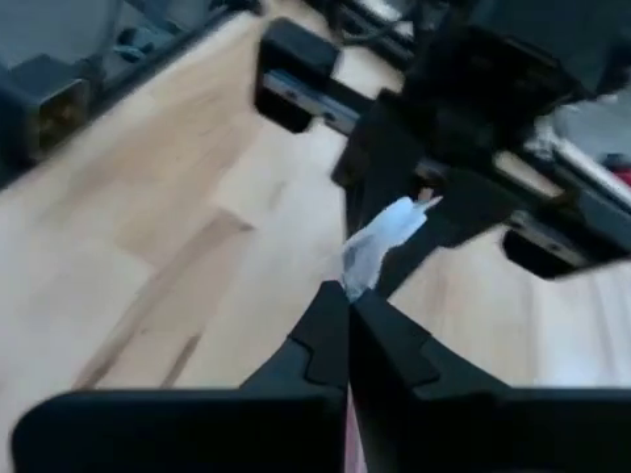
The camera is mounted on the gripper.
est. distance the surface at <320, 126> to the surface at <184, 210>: 189 millimetres
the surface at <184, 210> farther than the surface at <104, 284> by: 55 millimetres
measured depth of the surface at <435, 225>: 179 millimetres
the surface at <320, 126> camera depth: 429 millimetres
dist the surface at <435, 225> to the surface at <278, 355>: 126 millimetres
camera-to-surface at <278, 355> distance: 68 millimetres
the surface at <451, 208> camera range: 179 millimetres
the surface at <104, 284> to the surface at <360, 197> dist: 154 millimetres
